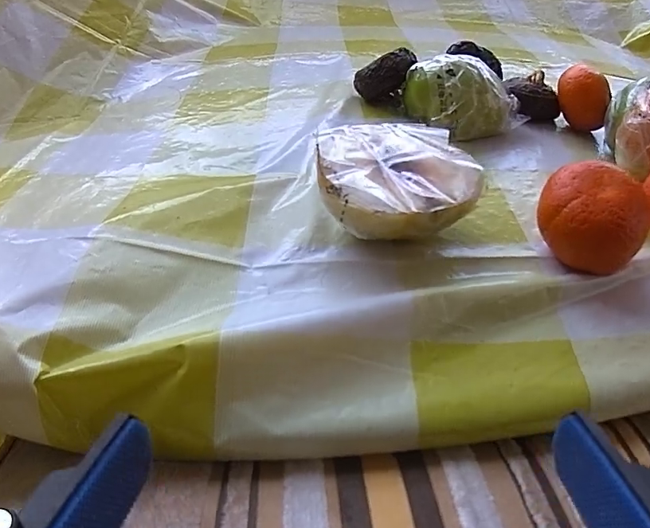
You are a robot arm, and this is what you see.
Input: quick q: point <526, 81> under 40 cm from the cam?
[a] Yes
[b] No
Output: [a] Yes
Input: How far does the camera sit from point <192, 309>?
[a] 15.9 cm
[b] 9.0 cm
[c] 28.3 cm
[d] 50.2 cm
Output: [a] 15.9 cm
Input: hey which is further back, point <407, 311> or point <260, 479>
[a] point <407, 311>
[b] point <260, 479>
Output: [a] point <407, 311>
Input: From this vantage point, how far off is point <555, 329>?
[a] 7.0 cm
[b] 15.5 cm
Output: [b] 15.5 cm
Input: From where this photo was taken, how far away is point <180, 263>?
[a] 17.3 cm
[b] 30.6 cm
Output: [a] 17.3 cm
Input: Using depth, how far is point <260, 479> from point <91, 518>?
[a] 2.6 cm
[b] 3.9 cm
[c] 5.7 cm
Output: [c] 5.7 cm
